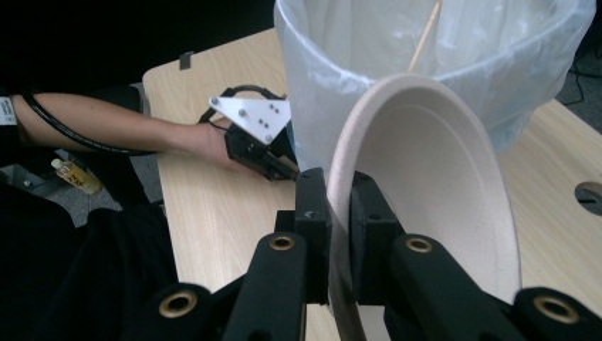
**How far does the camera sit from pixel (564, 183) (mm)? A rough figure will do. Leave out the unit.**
396

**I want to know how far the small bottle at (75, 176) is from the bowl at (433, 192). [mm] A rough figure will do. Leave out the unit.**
1319

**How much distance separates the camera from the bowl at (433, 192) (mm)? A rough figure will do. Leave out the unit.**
165

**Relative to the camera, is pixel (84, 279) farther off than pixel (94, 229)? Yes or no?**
no

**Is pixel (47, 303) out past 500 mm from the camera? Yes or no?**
no

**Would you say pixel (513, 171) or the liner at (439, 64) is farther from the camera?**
pixel (513, 171)

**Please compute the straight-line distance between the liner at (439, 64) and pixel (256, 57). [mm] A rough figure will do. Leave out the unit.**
360

